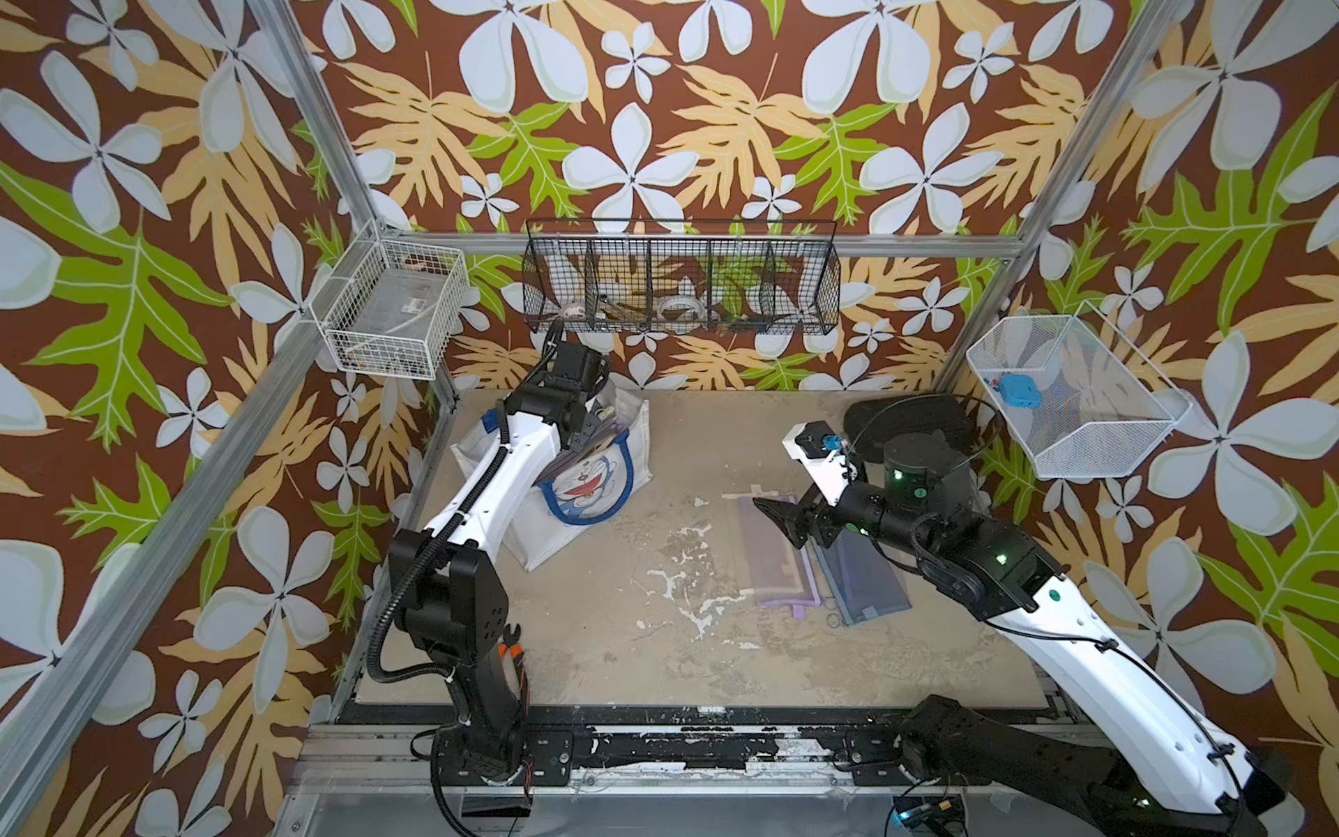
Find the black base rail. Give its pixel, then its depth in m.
(857, 748), 0.762 m
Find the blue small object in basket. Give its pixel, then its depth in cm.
(1021, 388), 87.6 cm
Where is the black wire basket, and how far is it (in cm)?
(593, 275), 98.5 cm
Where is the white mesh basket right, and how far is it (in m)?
(1098, 410), 0.803 m
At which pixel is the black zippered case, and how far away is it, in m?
(948, 419), 1.104 m
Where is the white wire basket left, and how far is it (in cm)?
(381, 306), 87.6 cm
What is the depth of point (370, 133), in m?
0.825
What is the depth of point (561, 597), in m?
0.923
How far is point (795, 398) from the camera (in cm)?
123.9
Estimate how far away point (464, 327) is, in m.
1.118
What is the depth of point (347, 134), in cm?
82.3
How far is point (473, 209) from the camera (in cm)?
91.7
